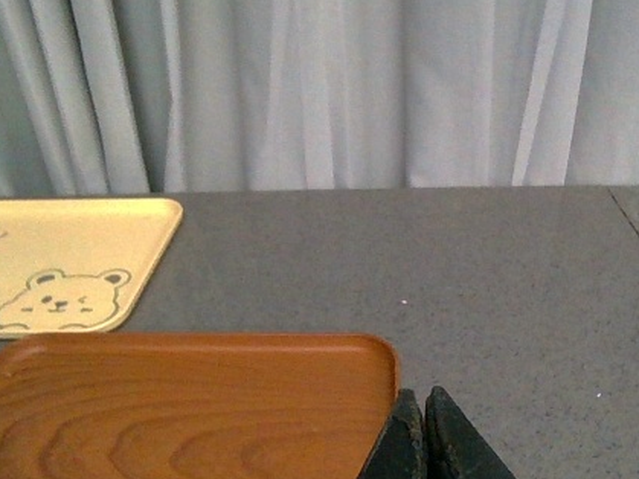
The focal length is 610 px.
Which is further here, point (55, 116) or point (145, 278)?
point (55, 116)

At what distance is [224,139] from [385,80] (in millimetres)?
192

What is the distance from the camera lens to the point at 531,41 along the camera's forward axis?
1.929 feet

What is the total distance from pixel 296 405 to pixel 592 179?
45.4 cm

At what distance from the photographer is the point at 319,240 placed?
62.0 centimetres

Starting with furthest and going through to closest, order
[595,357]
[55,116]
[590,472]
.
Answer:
[55,116] → [595,357] → [590,472]

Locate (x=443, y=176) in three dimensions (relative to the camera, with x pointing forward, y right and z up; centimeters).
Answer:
(68.2, 14.0, 7.1)

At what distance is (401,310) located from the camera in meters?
0.508

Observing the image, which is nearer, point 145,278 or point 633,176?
point 145,278

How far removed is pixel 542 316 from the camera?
0.489m

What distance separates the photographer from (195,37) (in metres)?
0.641

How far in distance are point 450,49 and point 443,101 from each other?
0.055 metres

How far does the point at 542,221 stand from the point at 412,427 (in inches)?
23.16

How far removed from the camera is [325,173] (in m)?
0.701

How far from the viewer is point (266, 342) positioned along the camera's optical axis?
475mm

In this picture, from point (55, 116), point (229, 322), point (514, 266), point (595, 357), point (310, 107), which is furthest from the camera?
point (55, 116)

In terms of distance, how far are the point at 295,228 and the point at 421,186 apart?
0.536ft

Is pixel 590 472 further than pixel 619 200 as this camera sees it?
No

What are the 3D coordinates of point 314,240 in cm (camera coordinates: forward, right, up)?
(62.0, -0.4, -0.1)

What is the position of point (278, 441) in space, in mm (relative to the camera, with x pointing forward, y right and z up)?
(395, -27, -132)

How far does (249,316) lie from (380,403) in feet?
0.494

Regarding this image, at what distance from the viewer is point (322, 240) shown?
62.0cm

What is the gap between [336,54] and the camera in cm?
63.3
